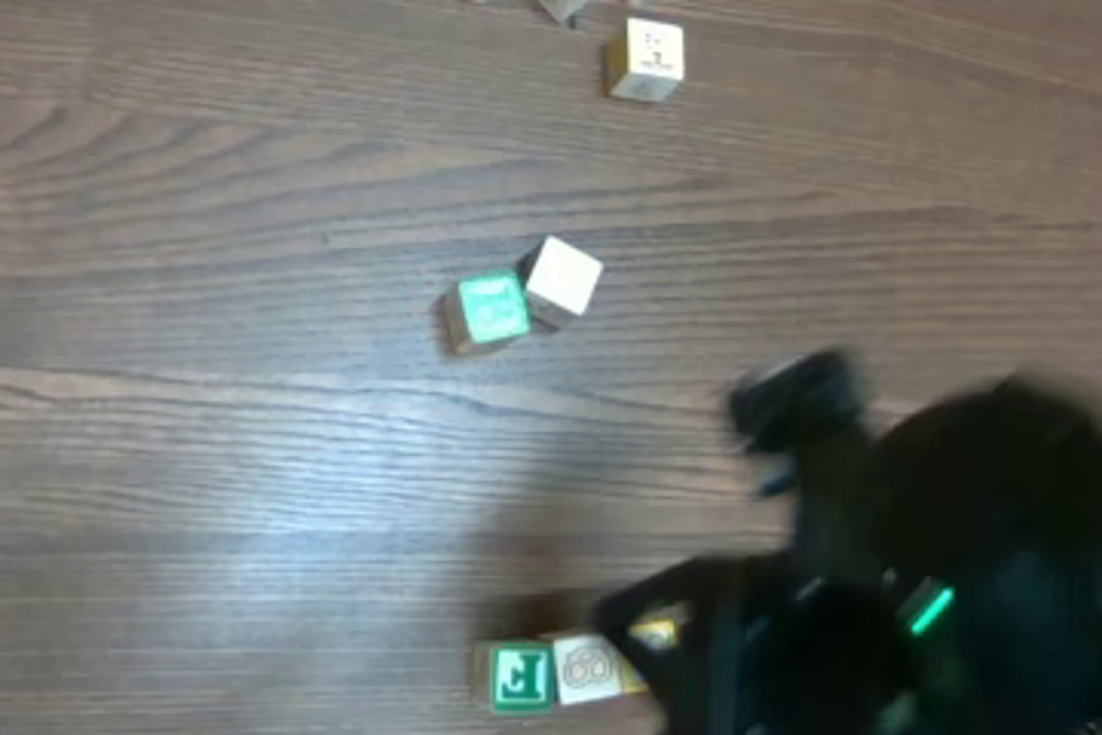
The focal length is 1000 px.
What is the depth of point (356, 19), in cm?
49.6
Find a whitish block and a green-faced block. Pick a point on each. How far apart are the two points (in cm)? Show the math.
Whitish block: at (567, 277), depth ≈ 47.6 cm
Green-faced block: at (494, 316), depth ≈ 46.2 cm
Offset across the image ≈ 4.0 cm
Depth offset = 47.6 - 46.2 = 1.4 cm
Straight-line distance = sqrt(offset across the image^2 + depth offset^2) = sqrt(4.0^2 + 1.4^2) = 4.2 cm
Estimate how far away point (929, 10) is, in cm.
60.7
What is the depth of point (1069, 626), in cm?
20.6
